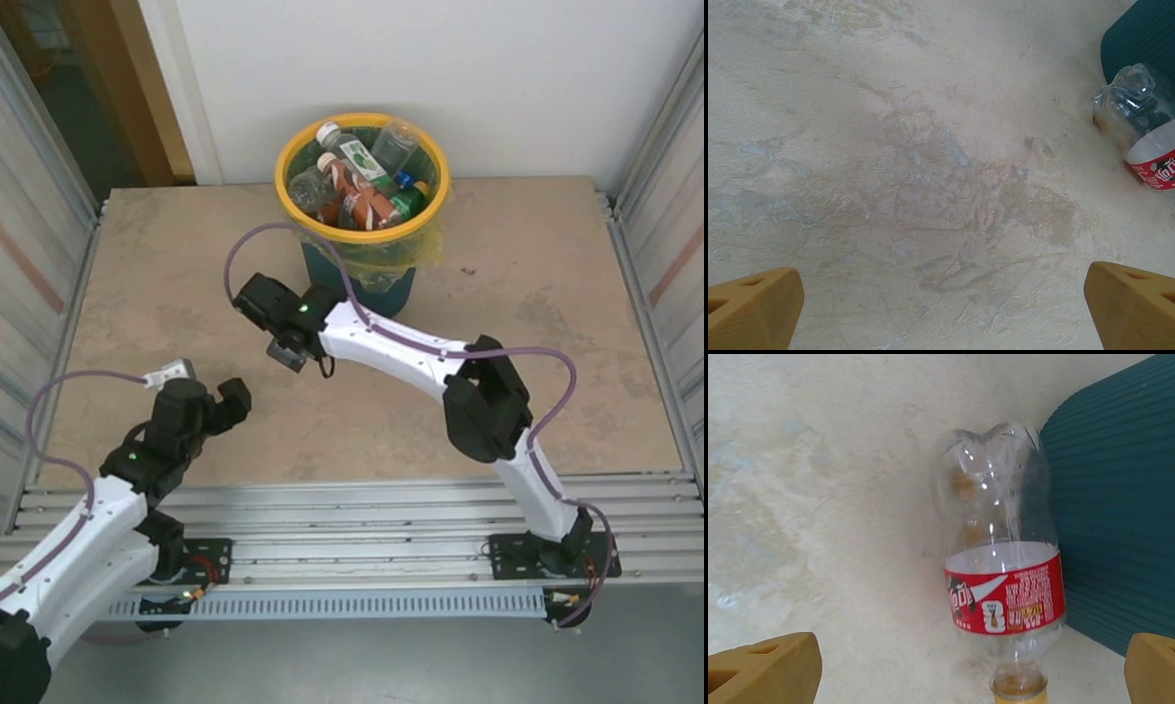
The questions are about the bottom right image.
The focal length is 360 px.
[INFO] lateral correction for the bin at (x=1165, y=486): Right.
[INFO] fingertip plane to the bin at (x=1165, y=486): 2.4 inches.
